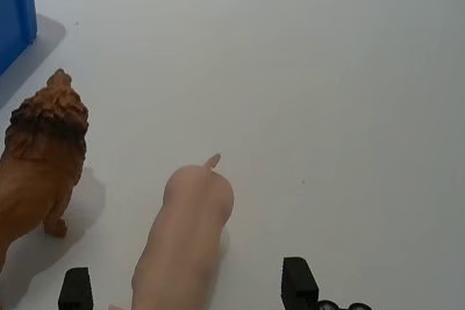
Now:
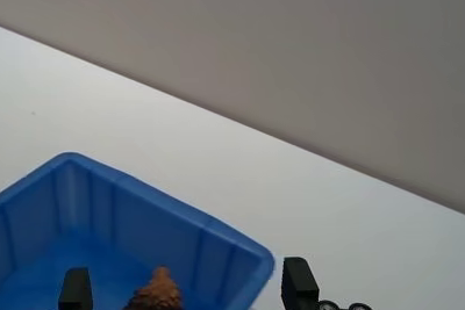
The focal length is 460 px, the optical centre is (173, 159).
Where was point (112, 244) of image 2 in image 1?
out of view
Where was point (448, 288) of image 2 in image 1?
out of view
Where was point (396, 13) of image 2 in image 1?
out of view
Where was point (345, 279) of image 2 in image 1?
out of view
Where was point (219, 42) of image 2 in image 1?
out of view
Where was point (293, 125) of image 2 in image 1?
out of view
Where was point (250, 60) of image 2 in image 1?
out of view
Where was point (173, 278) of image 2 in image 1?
out of view
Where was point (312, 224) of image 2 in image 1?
out of view
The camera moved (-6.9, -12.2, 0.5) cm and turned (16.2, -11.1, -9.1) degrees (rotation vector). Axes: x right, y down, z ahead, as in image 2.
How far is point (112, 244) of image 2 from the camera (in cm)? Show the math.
Match in image 1: out of view, so can't triangulate
Estimated depth ≈ 36.5 cm
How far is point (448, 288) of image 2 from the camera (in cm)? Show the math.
Match in image 1: out of view, so can't triangulate
Estimated depth ≈ 36.7 cm
